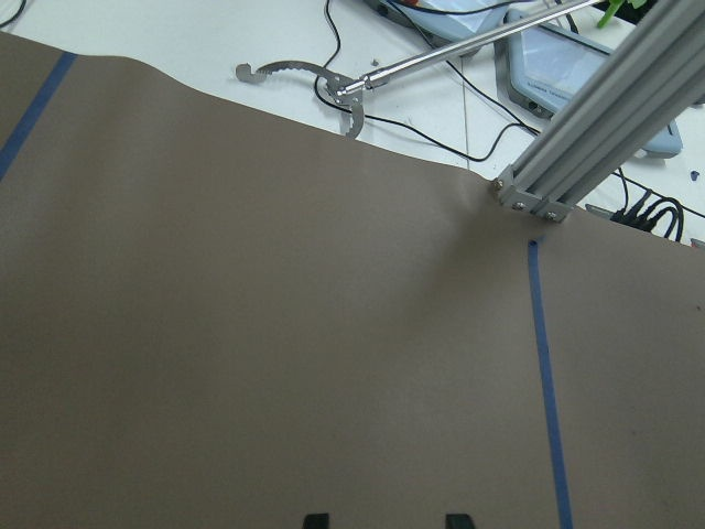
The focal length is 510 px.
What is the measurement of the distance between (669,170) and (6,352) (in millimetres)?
879

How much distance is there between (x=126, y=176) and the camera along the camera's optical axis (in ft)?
1.14

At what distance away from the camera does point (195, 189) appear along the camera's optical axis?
362mm

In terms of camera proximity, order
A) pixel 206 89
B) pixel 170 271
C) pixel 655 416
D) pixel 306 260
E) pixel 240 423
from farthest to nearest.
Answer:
pixel 206 89
pixel 655 416
pixel 306 260
pixel 170 271
pixel 240 423

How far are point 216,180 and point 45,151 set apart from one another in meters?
0.11

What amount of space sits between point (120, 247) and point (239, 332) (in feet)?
0.30

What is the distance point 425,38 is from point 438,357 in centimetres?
55.3

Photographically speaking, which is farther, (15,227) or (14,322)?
(15,227)

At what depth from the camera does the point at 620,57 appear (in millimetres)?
347

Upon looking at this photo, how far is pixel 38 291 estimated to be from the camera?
292 mm

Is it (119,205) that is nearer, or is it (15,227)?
(15,227)

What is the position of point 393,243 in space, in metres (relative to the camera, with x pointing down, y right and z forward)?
(-0.019, 0.032, 0.397)

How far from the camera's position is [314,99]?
0.61 m

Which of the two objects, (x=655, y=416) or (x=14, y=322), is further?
(x=655, y=416)

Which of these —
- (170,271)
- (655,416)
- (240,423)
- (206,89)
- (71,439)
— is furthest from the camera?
(206,89)

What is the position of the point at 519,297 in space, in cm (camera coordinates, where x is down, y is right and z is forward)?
(2.4, 13.4, 41.2)

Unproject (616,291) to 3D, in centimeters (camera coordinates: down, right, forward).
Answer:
(2.1, 23.3, 45.4)

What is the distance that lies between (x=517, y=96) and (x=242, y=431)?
2.105 ft

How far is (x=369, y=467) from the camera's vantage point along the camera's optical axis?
304 millimetres

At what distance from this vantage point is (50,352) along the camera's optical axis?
0.911ft

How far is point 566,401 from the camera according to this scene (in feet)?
1.23

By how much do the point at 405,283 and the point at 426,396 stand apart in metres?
0.08

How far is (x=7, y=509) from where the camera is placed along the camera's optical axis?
238 millimetres
